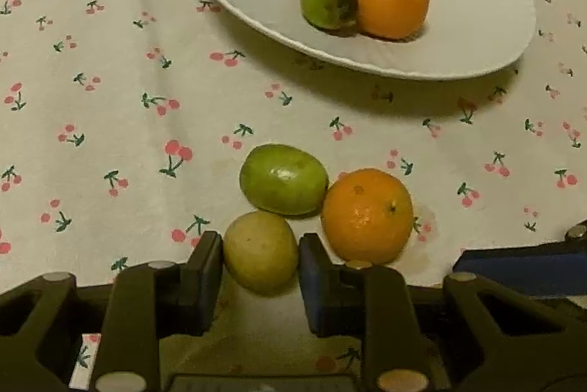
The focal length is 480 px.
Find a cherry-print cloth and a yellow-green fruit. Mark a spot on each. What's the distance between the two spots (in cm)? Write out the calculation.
Cherry-print cloth: at (11, 97), depth ≈ 21.5 cm
Yellow-green fruit: at (260, 260), depth ≈ 15.3 cm
Difference across the image ≈ 13.7 cm
Depth difference = 21.5 − 15.3 = 6.2 cm
Total distance = √(difference across the image² + depth difference²) = √(13.7² + 6.2²) = 15.0 cm
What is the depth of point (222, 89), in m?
0.23
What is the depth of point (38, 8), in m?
0.26
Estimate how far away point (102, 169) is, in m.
0.20
